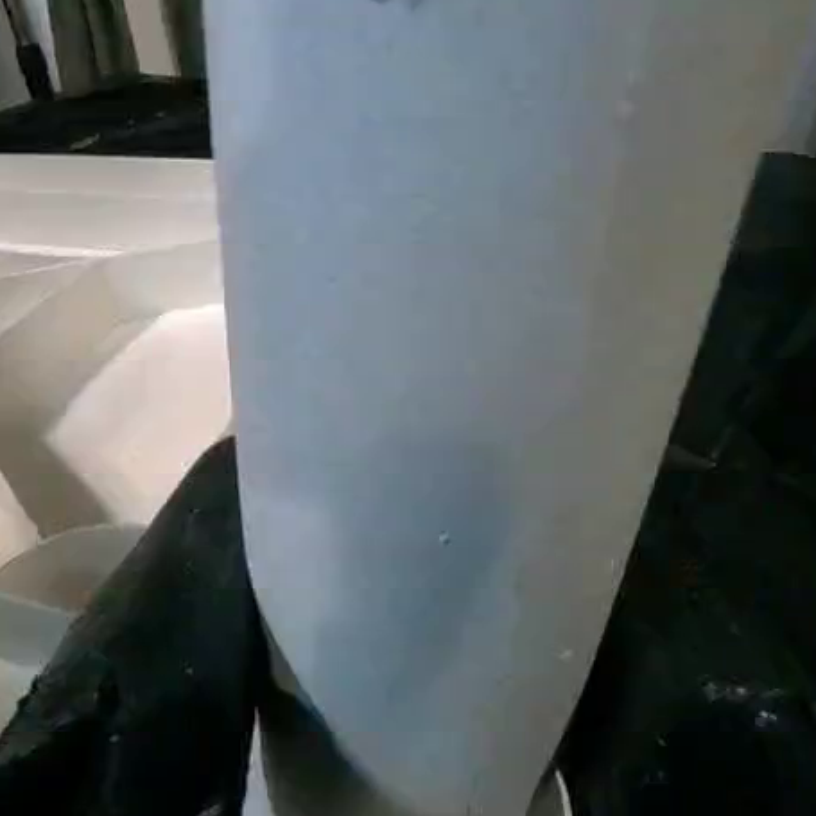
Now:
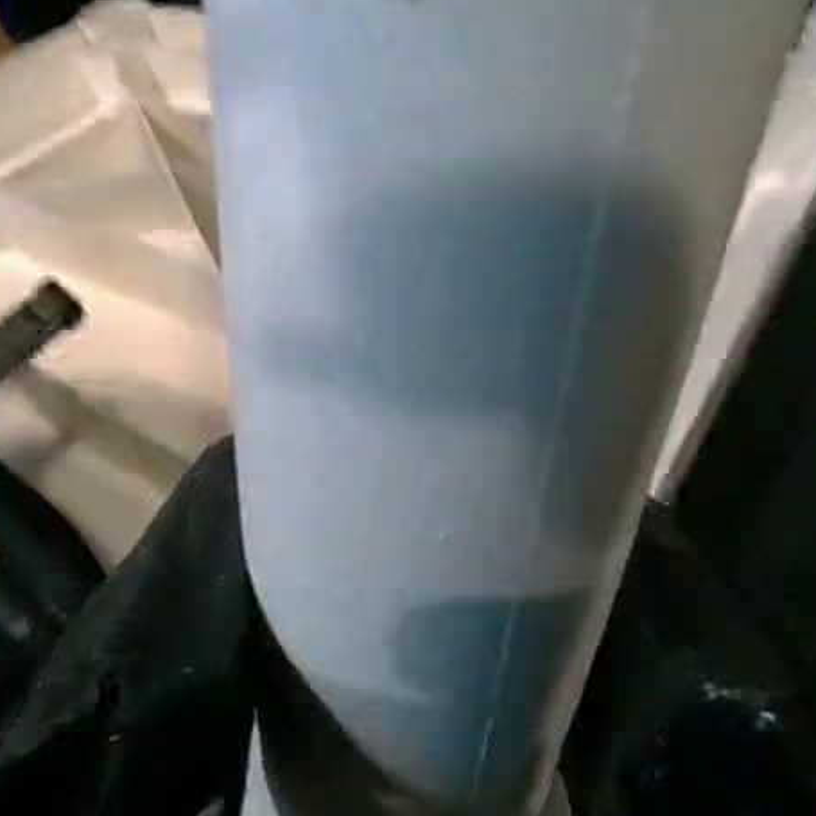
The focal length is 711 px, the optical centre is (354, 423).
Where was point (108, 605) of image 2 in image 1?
on the gripper
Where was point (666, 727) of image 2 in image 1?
on the gripper
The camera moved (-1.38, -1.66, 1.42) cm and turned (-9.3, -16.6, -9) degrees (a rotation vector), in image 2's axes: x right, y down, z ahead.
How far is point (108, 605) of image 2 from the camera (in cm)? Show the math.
In image 1: it moves with the camera, so can't triangulate
Depth by eye ≈ 6.2 cm
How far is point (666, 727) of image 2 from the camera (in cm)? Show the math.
In image 1: it moves with the camera, so can't triangulate
Depth by eye ≈ 6.1 cm
